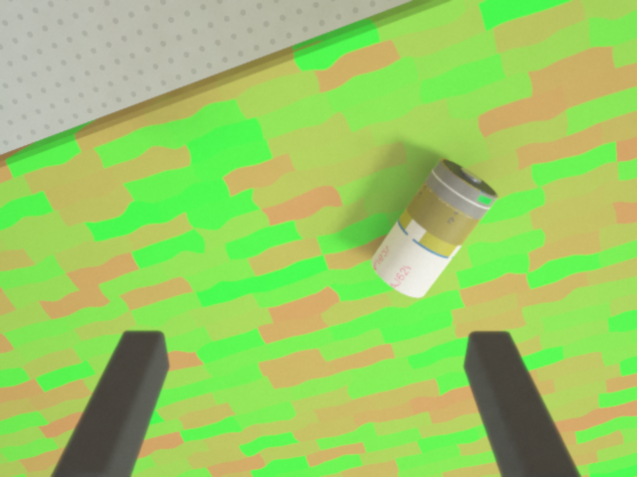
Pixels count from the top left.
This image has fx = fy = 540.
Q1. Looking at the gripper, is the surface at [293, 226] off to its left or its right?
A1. left

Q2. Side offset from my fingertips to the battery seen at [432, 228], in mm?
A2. 43 millimetres right

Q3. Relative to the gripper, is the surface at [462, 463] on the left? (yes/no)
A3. no

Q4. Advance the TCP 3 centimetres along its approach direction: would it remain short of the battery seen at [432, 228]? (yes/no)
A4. yes

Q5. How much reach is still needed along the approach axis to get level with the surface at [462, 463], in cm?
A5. approx. 9 centimetres

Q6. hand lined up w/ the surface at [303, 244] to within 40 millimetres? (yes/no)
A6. yes

